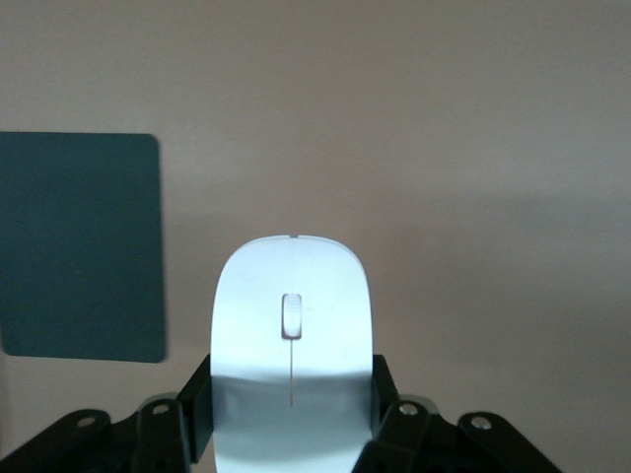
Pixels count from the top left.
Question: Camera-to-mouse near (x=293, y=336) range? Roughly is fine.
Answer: ~0.13m

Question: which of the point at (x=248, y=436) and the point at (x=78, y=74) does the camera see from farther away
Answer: The point at (x=78, y=74)

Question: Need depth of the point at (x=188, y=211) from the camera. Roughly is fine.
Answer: ~0.34m

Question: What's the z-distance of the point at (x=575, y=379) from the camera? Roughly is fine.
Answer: ~0.34m

